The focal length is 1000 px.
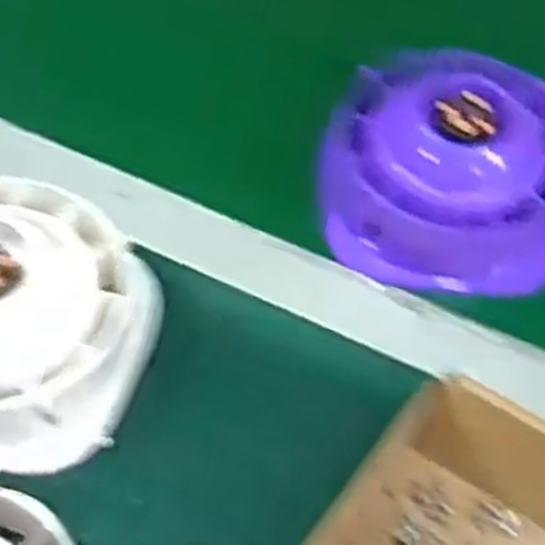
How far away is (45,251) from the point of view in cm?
46.6

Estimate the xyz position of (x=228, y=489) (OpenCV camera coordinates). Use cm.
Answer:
(-2.1, 10.4, 47.6)

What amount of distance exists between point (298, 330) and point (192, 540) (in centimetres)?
11.2

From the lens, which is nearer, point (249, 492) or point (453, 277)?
point (249, 492)

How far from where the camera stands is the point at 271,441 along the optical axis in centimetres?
47.8

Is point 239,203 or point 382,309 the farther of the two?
point 239,203

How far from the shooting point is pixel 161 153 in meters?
1.133

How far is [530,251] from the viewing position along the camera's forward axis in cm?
55.8

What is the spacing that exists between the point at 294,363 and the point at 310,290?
0.163 ft

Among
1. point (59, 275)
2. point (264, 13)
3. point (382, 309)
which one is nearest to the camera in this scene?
point (59, 275)

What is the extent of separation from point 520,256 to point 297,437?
17.5 centimetres

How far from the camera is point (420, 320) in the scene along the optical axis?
0.535 meters

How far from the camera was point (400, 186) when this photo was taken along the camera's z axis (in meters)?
0.541

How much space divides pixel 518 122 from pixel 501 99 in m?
0.015

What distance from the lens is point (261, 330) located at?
490 millimetres

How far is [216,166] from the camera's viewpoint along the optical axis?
3.653 feet

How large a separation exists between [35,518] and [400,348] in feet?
0.671

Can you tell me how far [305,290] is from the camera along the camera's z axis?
1.694 ft

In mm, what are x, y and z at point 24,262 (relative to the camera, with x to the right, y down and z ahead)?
(-116, -4, 458)

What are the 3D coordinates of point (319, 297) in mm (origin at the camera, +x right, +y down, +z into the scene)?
(24, 13, 515)

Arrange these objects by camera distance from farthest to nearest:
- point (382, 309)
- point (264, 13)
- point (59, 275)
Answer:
1. point (264, 13)
2. point (382, 309)
3. point (59, 275)

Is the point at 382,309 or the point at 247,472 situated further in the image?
the point at 382,309

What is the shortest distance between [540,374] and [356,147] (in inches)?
6.17
